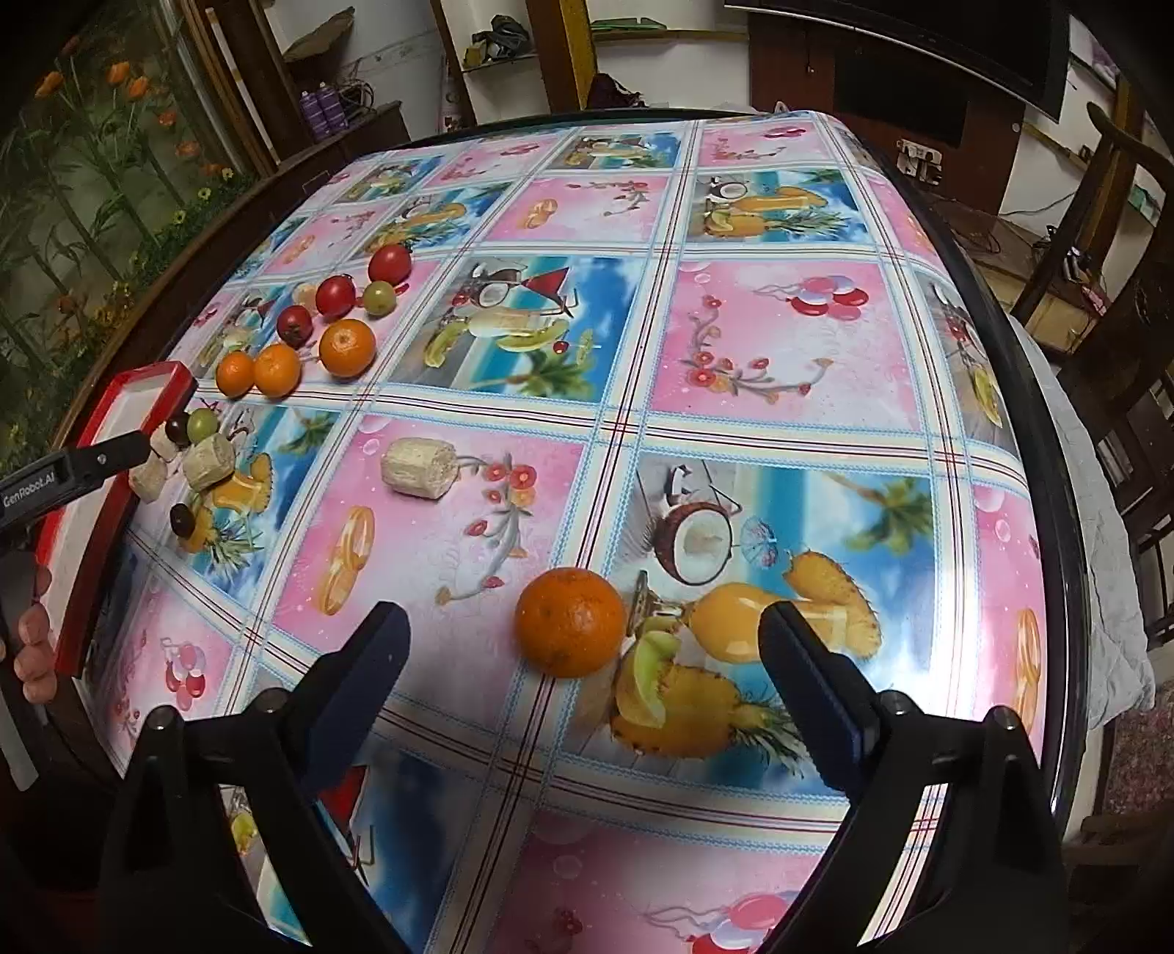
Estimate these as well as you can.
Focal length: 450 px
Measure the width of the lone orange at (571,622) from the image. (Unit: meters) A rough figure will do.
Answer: Roughly 0.03 m.
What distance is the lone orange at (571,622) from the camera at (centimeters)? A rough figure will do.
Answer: Roughly 12 cm.
